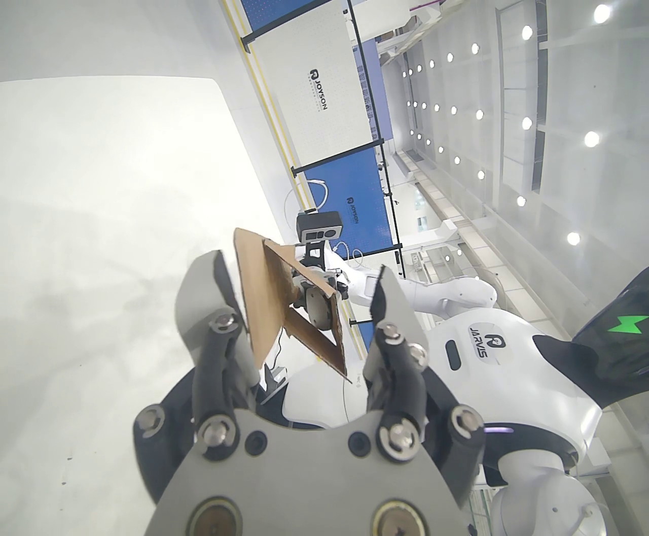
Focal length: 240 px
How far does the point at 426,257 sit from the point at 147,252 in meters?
approximately 6.59 m

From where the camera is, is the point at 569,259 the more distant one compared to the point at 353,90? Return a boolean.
true

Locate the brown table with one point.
The camera can't see the brown table from here.

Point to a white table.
101,177

